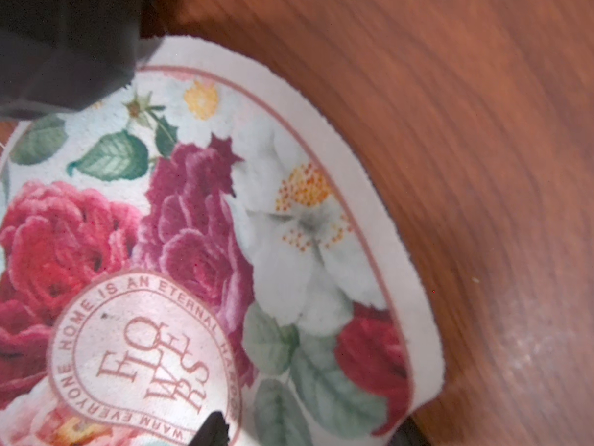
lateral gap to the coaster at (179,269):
Left: 4.0 centimeters
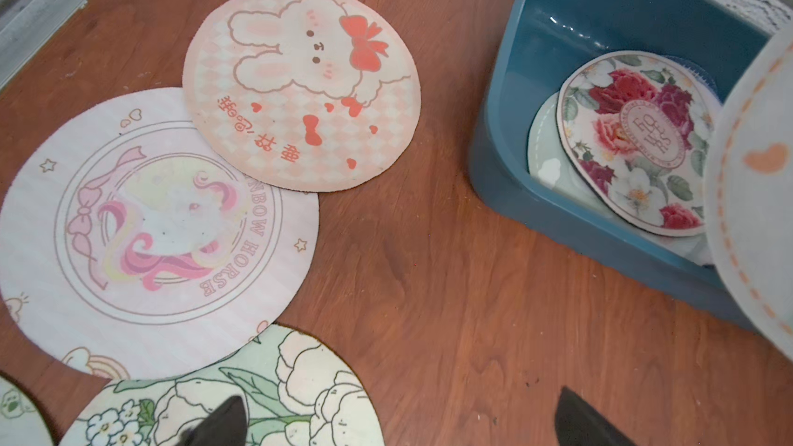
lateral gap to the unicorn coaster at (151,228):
Left: 15.7 centimeters
